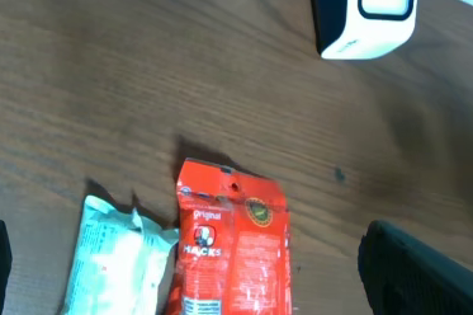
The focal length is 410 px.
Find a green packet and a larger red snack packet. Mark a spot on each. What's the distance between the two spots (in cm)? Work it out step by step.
Green packet: at (123, 241), depth ~ 31.8 cm
Larger red snack packet: at (231, 288), depth ~ 33.3 cm
Gap in the image plane ~ 9.6 cm
Depth gap = 33.3 - 31.8 = 1.5 cm
Straight-line distance = sqrt(gap in the image plane**2 + depth gap**2) = sqrt(9.6**2 + 1.5**2) = 9.7 cm
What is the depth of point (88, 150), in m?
0.352
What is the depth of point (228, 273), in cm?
33.3
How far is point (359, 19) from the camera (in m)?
0.398
